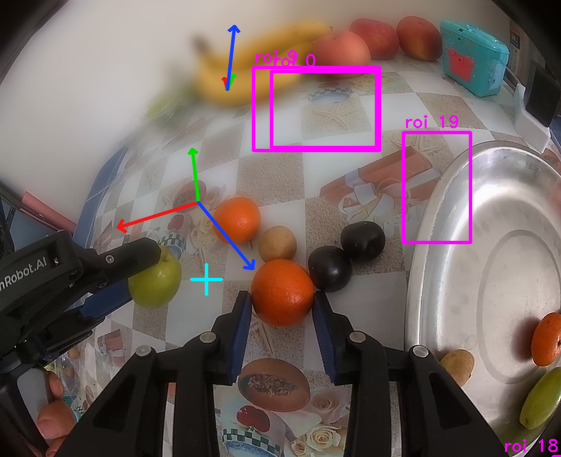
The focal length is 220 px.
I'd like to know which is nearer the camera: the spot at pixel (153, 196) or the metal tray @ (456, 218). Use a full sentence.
Depth-wise, of the spot at pixel (153, 196) and the metal tray @ (456, 218), the nearer is the metal tray @ (456, 218).

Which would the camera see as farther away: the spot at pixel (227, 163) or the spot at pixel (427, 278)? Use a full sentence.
Of the spot at pixel (227, 163) and the spot at pixel (427, 278), the camera is farther from the spot at pixel (227, 163).

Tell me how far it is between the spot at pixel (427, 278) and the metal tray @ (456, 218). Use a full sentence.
The spot at pixel (427, 278) and the metal tray @ (456, 218) are 5.2cm apart.

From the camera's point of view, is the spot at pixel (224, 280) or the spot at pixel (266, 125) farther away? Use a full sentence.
Of the two, the spot at pixel (266, 125) and the spot at pixel (224, 280), the farther is the spot at pixel (266, 125).

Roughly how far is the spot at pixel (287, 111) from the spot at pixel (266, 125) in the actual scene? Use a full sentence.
The actual distance between the spot at pixel (287, 111) and the spot at pixel (266, 125) is close to 2.9cm.

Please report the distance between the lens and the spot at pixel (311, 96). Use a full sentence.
Measured from the camera, the spot at pixel (311, 96) is 20.1cm away.

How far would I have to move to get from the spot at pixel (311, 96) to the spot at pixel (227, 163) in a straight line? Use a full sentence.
The spot at pixel (311, 96) and the spot at pixel (227, 163) are 12.2cm apart.

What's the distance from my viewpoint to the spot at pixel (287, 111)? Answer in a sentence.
The distance between the camera and the spot at pixel (287, 111) comes out to 20.5cm.

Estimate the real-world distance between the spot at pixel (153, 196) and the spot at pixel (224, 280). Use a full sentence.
Between the spot at pixel (153, 196) and the spot at pixel (224, 280), the distance is 18.1cm.

